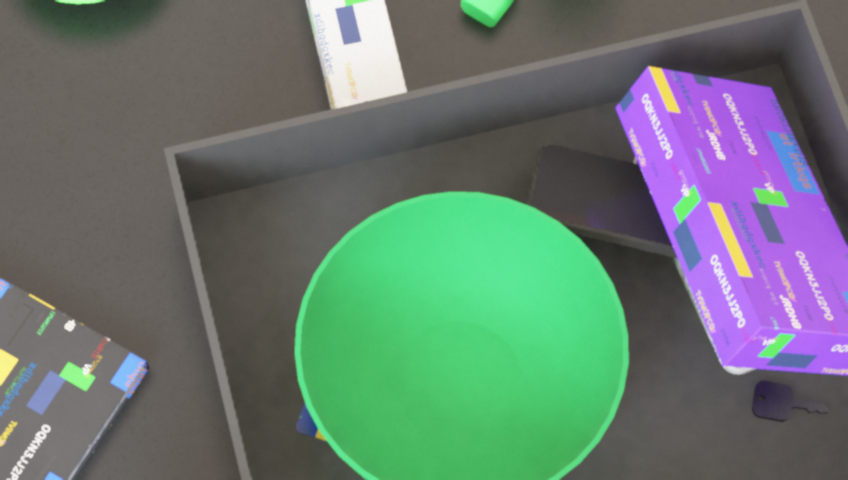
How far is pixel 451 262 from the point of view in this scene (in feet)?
3.763

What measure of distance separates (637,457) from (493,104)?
0.233 meters

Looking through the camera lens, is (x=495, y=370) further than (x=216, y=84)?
No

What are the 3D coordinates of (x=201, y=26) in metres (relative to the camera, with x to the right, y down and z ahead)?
(-0.145, -0.139, 1.235)

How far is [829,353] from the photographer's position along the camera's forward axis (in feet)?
3.483

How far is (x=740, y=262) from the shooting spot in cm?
104.6

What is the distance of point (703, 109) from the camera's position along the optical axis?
1.124 metres

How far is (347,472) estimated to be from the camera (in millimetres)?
1120

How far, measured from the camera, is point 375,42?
1188 mm

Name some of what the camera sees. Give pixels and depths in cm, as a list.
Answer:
- bowl (461, 343): 114.6 cm
- key (779, 402): 113.6 cm

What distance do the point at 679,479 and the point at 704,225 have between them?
15.9 centimetres

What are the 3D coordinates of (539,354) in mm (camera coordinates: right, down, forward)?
(69, 69, 1141)

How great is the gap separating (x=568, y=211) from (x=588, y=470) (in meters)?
0.154

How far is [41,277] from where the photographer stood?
116.8 centimetres

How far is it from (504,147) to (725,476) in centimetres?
24.8

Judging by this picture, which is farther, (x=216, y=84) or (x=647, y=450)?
(x=216, y=84)

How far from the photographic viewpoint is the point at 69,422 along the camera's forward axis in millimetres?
1118
